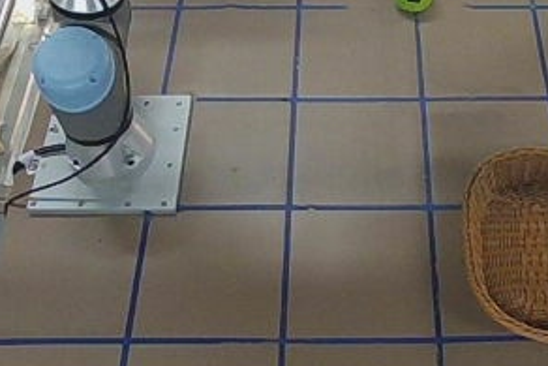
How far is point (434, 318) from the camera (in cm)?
108.3
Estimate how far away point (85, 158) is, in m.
1.149
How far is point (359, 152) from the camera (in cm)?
124.1
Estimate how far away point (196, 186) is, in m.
1.212
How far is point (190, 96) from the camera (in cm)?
130.3
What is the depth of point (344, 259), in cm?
113.5
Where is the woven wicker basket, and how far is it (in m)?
(545, 239), 1.129 m
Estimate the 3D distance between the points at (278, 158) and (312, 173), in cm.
6.9
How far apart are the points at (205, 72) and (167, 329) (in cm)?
53.3
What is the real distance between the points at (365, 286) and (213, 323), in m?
0.247
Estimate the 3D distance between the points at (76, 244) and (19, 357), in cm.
20.1
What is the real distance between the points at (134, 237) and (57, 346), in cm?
21.2
